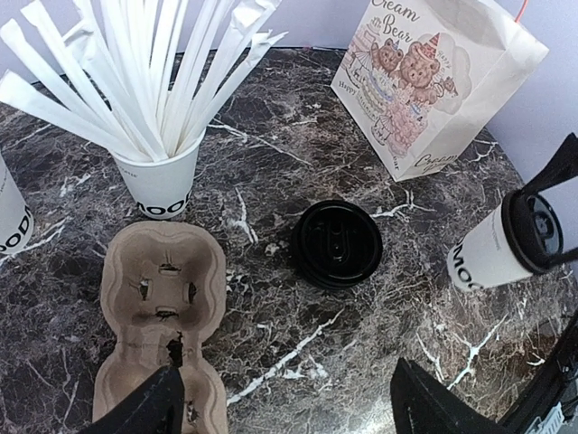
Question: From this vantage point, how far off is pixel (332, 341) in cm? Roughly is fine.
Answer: 29 cm.

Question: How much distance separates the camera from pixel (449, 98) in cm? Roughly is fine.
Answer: Depth: 30 cm.

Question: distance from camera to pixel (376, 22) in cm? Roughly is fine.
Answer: 36 cm or so.

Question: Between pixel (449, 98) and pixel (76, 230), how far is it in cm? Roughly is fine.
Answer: Somewhere around 44 cm.

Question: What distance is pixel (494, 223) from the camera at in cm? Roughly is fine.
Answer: Estimated at 26 cm.

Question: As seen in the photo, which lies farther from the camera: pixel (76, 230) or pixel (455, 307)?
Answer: Looks like pixel (455, 307).

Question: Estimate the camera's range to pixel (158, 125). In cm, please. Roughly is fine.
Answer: The depth is 26 cm.

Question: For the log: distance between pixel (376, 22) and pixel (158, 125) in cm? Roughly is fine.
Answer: Somewhere around 33 cm.

